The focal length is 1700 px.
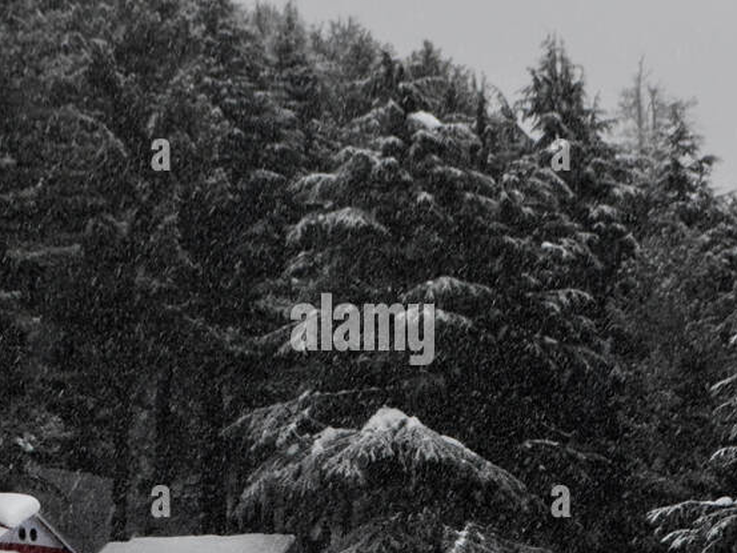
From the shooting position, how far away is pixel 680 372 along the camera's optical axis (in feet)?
151

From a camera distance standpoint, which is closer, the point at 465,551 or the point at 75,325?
the point at 465,551

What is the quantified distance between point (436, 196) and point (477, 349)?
14.3ft

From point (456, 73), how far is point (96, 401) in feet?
53.6

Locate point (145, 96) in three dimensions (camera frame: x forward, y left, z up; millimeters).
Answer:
(54867, 7137, 5748)

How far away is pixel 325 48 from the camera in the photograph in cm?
6959

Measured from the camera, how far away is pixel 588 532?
4566 centimetres

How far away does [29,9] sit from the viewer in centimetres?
5264

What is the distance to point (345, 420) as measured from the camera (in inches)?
1799

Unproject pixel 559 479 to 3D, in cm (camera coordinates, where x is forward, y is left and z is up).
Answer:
(4591, -519, -551)

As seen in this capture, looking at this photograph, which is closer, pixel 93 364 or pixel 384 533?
pixel 384 533

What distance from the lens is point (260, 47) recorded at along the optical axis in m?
59.1

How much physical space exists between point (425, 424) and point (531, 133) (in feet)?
37.3

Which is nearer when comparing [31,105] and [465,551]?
[465,551]

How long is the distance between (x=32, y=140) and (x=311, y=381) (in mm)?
11393

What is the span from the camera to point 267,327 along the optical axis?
52879 mm

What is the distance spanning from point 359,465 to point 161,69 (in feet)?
61.3

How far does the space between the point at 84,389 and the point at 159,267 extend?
15.6ft

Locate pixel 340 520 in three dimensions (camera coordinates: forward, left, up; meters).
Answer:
(45.31, 0.75, -6.56)

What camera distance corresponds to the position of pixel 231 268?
53845mm

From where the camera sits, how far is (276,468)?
4512 cm
